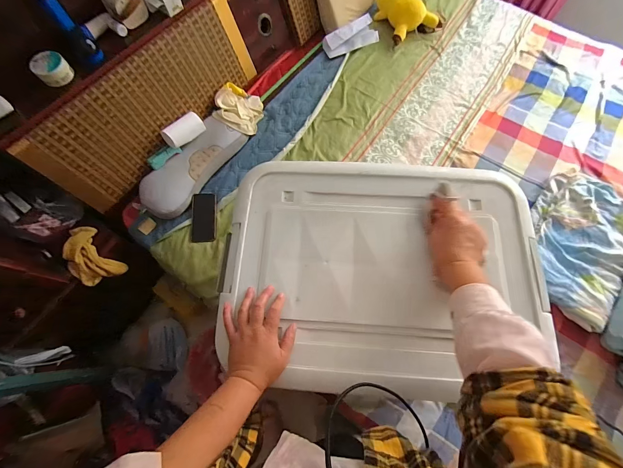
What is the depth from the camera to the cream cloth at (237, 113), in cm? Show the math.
Edge pixels: (214, 96), (262, 118)
Real span across the line of sight: about 19.5 cm
Span in pixels = sqrt((262 - 214)^2 + (118 - 96)^2) = 53 px
Focal length: about 290 px
Depth = focal length * real span / span in pixels = 290 * 19.5 / 53 = 106.7 cm
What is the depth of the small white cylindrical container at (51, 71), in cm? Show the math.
Edge pixels: (37, 54), (67, 84)
Real span across the line of sight: about 11.2 cm
Span in pixels = sqrt((67 - 37)^2 + (84 - 54)^2) = 42 px
Depth = focal length * real span / span in pixels = 290 * 11.2 / 42 = 77.3 cm
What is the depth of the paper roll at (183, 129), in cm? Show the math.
Edge pixels: (166, 142), (201, 119)
Real span across the line of sight: about 14.7 cm
Span in pixels = sqrt((201 - 166)^2 + (142 - 119)^2) = 42 px
Depth = focal length * real span / span in pixels = 290 * 14.7 / 42 = 101.5 cm
